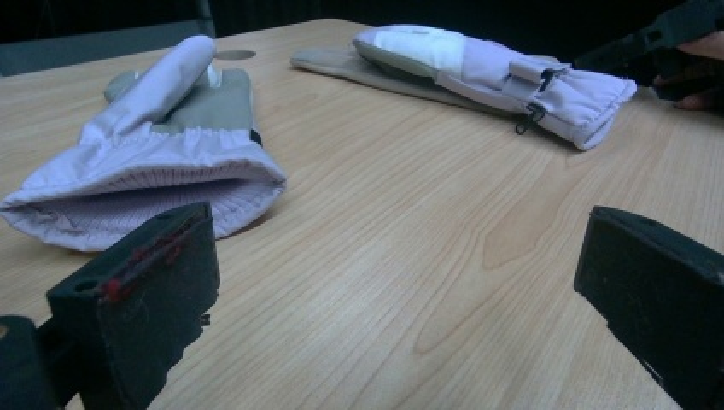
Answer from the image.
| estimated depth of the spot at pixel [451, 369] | 0.13 m |
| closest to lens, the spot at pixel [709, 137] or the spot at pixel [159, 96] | the spot at pixel [159, 96] |
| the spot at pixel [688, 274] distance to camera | 0.06 m |
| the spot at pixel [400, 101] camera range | 0.34 m |
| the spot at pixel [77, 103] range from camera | 0.32 m |
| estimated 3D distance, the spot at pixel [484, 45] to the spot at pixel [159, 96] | 0.25 m |
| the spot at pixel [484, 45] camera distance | 0.31 m |
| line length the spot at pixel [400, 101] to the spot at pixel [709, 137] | 0.25 m |
